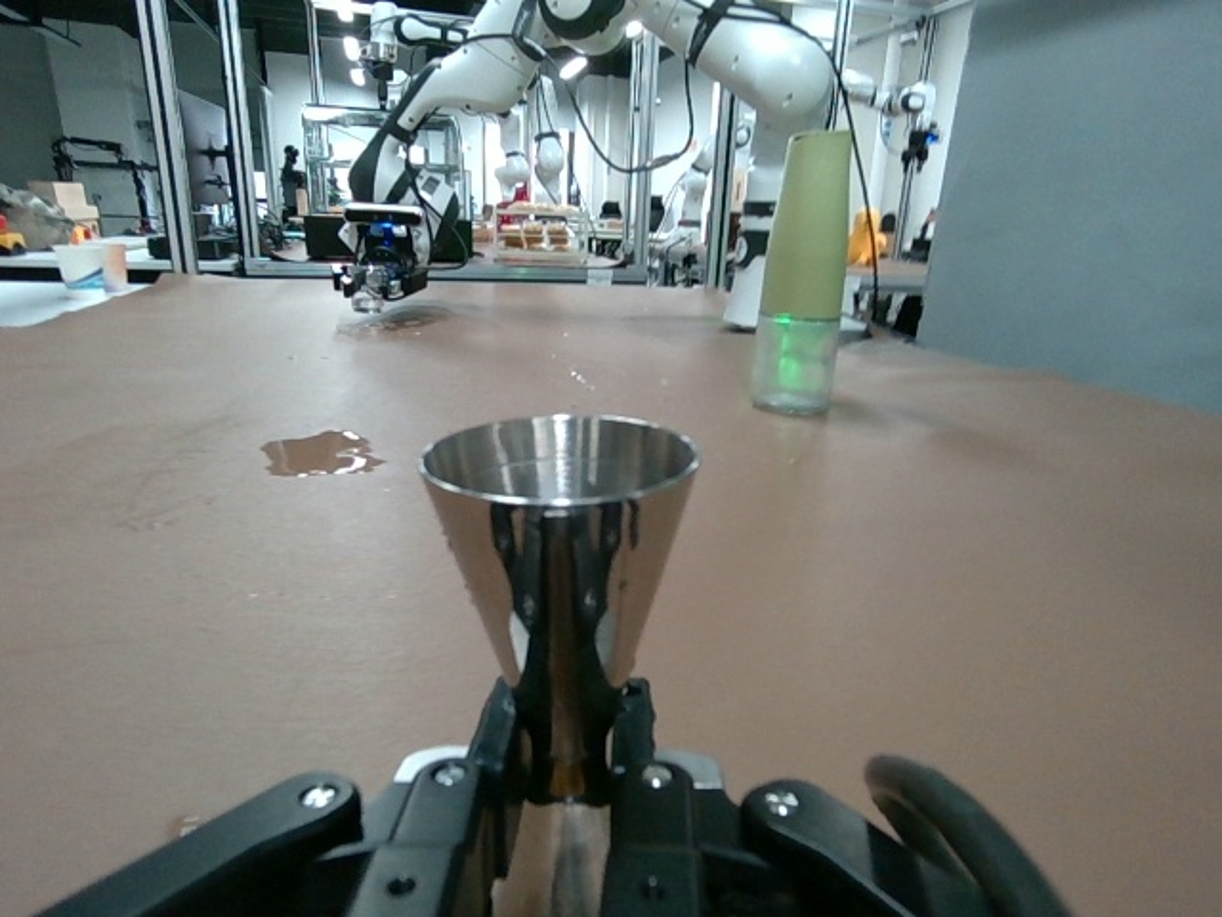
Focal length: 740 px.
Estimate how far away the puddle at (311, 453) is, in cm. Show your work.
Actual span ≈ 6.5 cm
Endpoints: (268, 457), (369, 450)
Span in pixels = √((369 - 268)² + (457 - 450)²) = 101 px
Depth = focal length × actual span / span in pixels = 740 × 6.5 / 101 = 47.6 cm
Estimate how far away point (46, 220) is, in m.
2.10
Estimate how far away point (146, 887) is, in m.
0.09
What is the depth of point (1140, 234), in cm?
137.2
